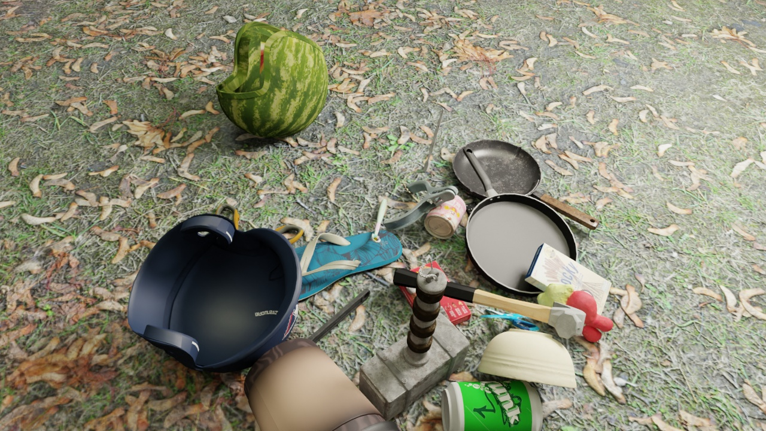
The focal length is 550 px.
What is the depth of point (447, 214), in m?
1.097
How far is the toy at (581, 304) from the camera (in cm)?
97.6
